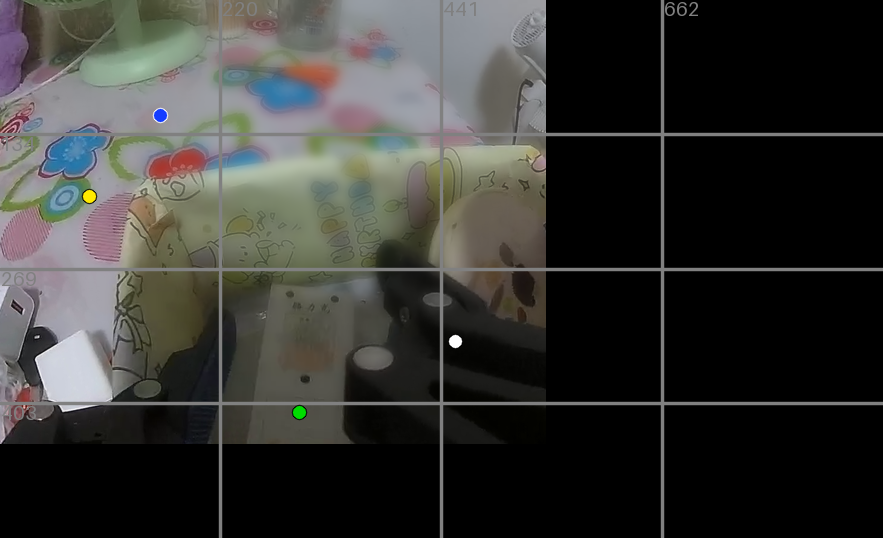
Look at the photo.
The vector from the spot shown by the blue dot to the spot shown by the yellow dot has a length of 11 cm.
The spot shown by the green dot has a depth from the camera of 14 cm.
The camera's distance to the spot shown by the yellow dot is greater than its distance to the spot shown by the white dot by 20 cm.
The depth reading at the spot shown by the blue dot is 34 cm.
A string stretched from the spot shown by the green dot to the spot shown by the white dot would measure 10 cm.
